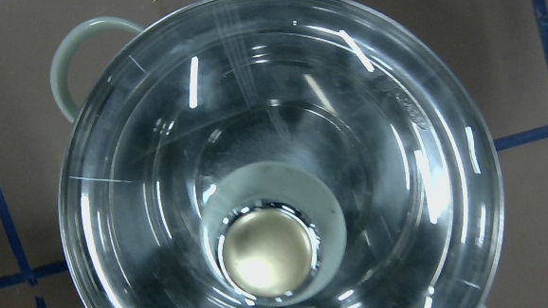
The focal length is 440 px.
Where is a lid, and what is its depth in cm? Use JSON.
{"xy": [403, 172], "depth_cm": 28.9}
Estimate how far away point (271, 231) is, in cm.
18.1
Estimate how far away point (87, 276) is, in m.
0.25
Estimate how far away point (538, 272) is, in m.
0.37
